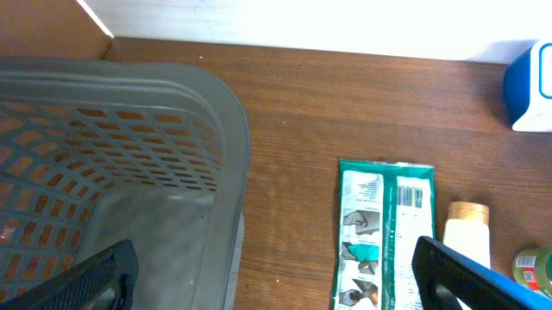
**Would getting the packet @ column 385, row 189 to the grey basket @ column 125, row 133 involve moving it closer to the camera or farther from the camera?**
closer

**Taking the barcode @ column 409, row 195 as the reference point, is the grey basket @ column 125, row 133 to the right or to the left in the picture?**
left

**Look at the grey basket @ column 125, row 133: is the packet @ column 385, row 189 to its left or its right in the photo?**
right

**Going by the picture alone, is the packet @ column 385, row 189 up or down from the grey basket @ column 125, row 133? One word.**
down

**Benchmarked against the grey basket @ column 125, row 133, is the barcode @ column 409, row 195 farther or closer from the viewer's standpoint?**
farther

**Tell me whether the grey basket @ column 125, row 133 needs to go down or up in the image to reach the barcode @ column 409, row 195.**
down

